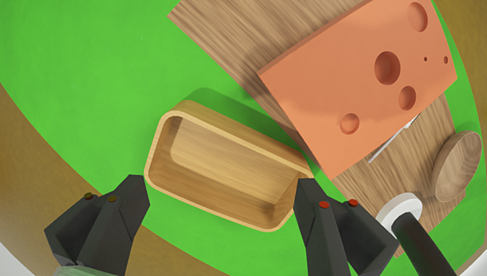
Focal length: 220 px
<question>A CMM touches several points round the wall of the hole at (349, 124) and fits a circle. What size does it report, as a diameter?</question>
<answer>Approximately 22 mm</answer>
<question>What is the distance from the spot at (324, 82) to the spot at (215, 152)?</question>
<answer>Approximately 135 mm</answer>
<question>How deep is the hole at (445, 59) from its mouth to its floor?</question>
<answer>Approximately 4 mm</answer>
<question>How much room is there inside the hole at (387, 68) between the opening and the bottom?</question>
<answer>Approximately 18 mm</answer>
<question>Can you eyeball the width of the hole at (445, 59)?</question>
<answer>Approximately 9 mm</answer>
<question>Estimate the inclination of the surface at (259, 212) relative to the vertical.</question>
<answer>Approximately 0°</answer>
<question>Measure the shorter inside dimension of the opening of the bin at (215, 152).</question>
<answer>Approximately 83 mm</answer>
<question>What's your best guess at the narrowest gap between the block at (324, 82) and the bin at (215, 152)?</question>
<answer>Approximately 11 mm</answer>
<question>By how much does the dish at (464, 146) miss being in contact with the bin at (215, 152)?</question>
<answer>Approximately 210 mm</answer>
